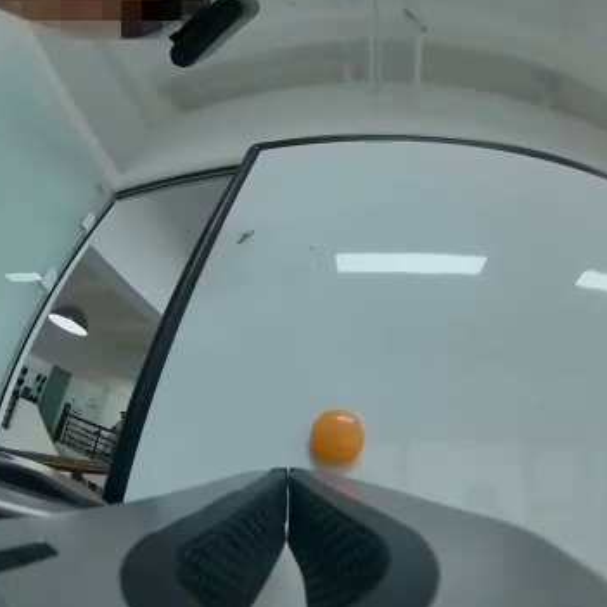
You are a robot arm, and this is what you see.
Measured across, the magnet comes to thirty millimetres.
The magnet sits one hundred thirty-nine millimetres from the camera.
